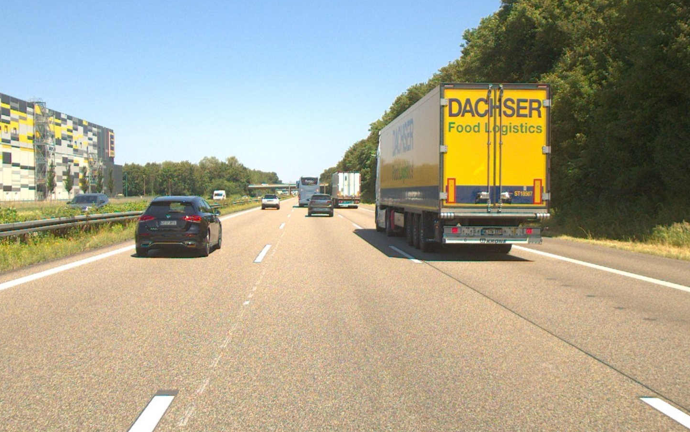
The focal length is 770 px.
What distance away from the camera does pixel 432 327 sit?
9.12m

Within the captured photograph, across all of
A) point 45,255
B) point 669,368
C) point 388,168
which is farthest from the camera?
point 388,168

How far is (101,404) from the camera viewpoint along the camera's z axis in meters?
5.66

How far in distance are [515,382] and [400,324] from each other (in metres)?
2.92

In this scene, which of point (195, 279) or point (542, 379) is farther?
point (195, 279)

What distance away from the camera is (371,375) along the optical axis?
672 centimetres

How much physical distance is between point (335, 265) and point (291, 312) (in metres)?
6.76

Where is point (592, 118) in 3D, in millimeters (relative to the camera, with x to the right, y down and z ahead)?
(11100, -4158, 35262)

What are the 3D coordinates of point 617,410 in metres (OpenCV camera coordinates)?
(1.95, 1.32, 5.69)

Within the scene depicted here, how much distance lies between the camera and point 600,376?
22.2 ft

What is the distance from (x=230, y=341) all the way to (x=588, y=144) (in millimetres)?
34051

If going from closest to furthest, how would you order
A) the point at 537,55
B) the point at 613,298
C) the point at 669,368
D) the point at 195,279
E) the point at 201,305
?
the point at 669,368 → the point at 201,305 → the point at 613,298 → the point at 195,279 → the point at 537,55

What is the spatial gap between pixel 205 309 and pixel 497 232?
29.4 ft

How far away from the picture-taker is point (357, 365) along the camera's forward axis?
7127 mm

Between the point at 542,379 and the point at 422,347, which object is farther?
the point at 422,347

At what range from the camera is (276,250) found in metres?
21.4

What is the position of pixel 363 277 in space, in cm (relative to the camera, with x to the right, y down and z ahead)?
(35, 109, 1458)

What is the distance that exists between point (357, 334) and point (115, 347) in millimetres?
2620

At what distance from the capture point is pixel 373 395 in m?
6.09

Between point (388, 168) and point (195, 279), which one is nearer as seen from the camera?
point (195, 279)

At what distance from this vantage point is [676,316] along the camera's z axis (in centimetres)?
1001

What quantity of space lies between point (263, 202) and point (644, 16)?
48.6 meters

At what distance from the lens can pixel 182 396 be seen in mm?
5921
